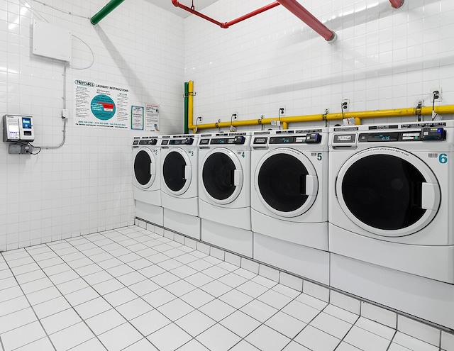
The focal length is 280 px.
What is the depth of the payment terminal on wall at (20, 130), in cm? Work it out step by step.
Edge pixels: (2, 128), (33, 128)
Real size ≈ 32.3 cm
Size in the image = 33 − 2 = 31 px
Distance = focal length × real size / size in the image = 280 × 32.3 / 31 = 291.7 cm
